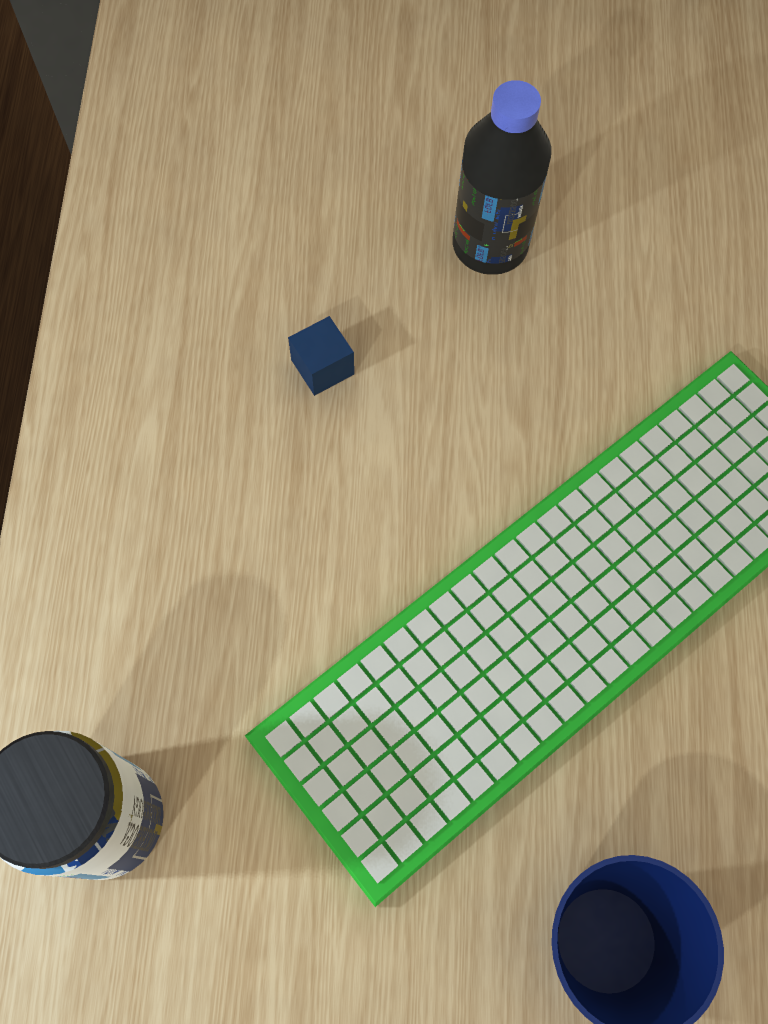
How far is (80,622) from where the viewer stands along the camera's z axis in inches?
27.69

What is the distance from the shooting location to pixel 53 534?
72.4 centimetres

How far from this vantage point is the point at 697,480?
0.73 meters

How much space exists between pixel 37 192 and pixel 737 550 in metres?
0.91

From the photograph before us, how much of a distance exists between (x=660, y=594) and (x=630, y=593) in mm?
20

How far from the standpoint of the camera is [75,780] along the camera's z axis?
20.91 inches

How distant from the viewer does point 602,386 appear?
30.25 inches

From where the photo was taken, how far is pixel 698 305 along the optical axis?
0.79m

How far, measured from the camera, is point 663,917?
621mm

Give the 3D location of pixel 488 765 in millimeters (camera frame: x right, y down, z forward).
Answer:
(64, 156, 658)

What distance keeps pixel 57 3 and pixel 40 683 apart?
1.58m

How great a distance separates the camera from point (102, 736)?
0.68 m

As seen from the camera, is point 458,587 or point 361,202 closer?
point 458,587

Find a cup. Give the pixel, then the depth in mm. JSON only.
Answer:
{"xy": [637, 944], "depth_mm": 636}

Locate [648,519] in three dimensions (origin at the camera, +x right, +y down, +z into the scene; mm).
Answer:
(177, 5, 715)

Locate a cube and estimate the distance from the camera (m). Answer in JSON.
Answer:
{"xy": [321, 355], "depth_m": 0.736}

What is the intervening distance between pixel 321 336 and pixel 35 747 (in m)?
0.34

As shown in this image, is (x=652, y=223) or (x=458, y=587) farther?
(x=652, y=223)
